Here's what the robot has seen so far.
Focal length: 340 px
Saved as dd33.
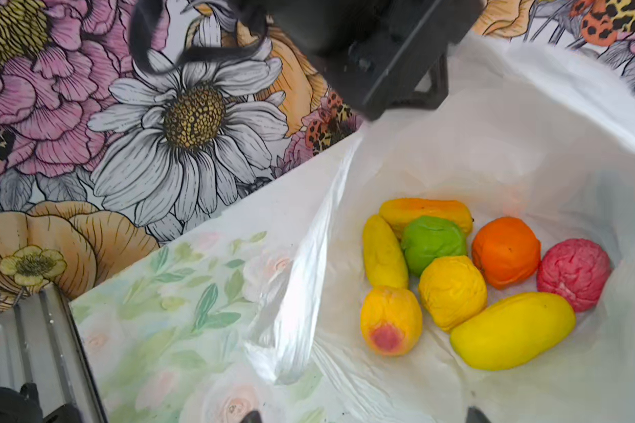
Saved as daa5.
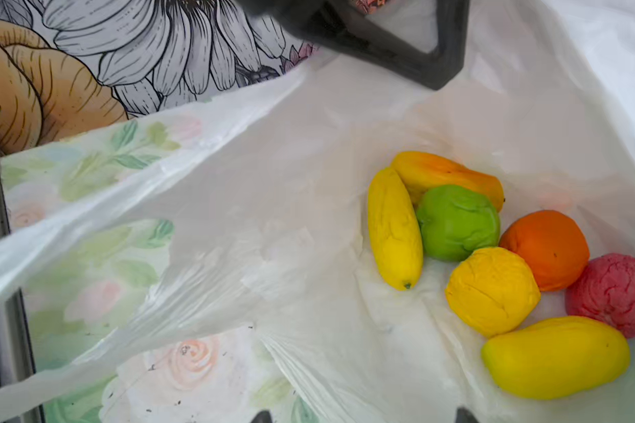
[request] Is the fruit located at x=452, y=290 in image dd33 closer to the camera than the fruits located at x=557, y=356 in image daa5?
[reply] no
